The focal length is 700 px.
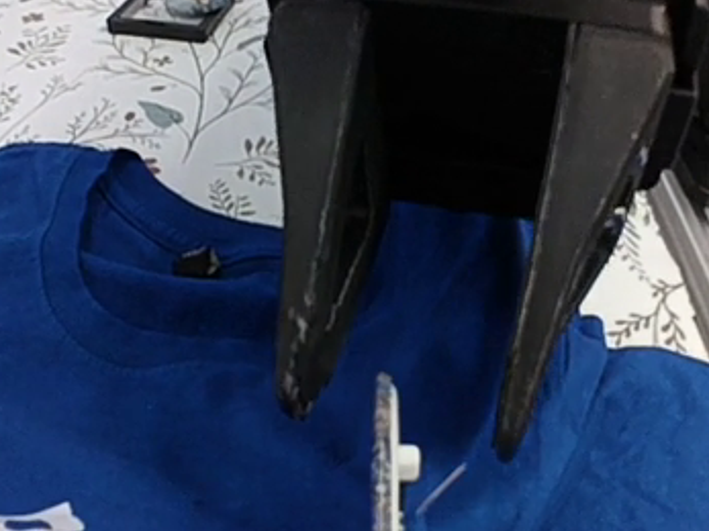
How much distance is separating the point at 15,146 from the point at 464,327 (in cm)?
23.4

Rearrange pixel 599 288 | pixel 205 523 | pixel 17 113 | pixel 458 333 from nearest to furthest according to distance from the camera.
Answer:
pixel 205 523 < pixel 458 333 < pixel 599 288 < pixel 17 113

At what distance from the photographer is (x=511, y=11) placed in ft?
0.42

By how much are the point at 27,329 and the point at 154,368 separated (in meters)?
0.05

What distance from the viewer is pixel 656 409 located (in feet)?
0.79

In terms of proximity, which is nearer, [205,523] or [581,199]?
[581,199]

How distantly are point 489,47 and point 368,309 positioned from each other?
130mm

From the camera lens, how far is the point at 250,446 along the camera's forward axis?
21.4cm

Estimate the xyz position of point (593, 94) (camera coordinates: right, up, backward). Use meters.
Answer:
(0.044, 0.031, -0.119)

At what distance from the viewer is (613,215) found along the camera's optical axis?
0.12 metres

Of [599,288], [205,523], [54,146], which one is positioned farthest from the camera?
[54,146]

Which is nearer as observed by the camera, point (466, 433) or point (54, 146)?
point (466, 433)

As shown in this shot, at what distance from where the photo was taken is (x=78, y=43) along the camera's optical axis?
0.41 metres

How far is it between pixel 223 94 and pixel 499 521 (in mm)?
270

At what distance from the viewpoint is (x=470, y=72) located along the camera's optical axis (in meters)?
0.14

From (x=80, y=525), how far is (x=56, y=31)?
13.64 inches

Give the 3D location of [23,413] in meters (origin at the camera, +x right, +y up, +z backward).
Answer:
(-0.112, -0.051, -0.215)

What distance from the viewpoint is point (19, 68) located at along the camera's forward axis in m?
0.38

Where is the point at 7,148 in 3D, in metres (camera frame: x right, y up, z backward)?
(-0.173, 0.056, -0.313)

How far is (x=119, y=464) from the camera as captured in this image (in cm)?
20.7

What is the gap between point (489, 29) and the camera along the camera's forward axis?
13.3 centimetres

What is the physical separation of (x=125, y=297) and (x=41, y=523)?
94mm
